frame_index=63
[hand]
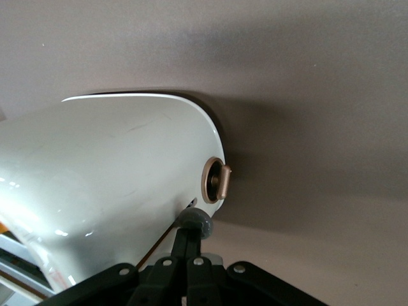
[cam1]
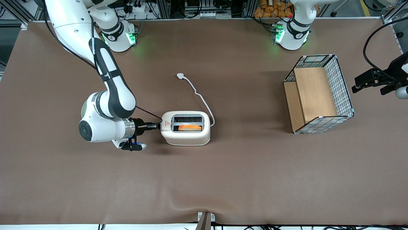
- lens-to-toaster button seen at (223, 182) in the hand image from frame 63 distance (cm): 20.6
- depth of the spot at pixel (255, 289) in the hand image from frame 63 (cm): 9.0
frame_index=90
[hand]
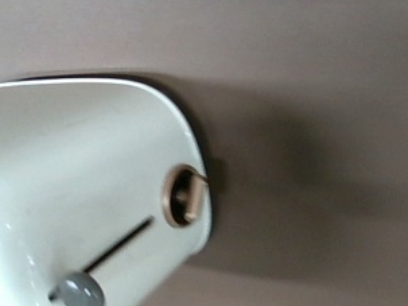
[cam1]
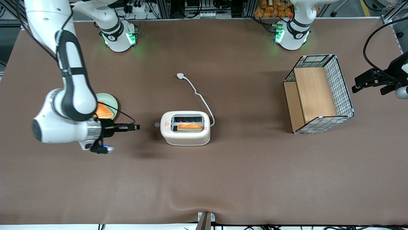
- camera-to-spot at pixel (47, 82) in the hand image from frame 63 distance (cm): 32.1
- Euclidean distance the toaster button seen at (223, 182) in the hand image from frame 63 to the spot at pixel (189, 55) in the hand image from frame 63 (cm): 11.6
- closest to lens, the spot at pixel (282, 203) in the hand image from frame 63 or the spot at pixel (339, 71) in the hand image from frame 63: spot at pixel (339, 71) in the hand image from frame 63
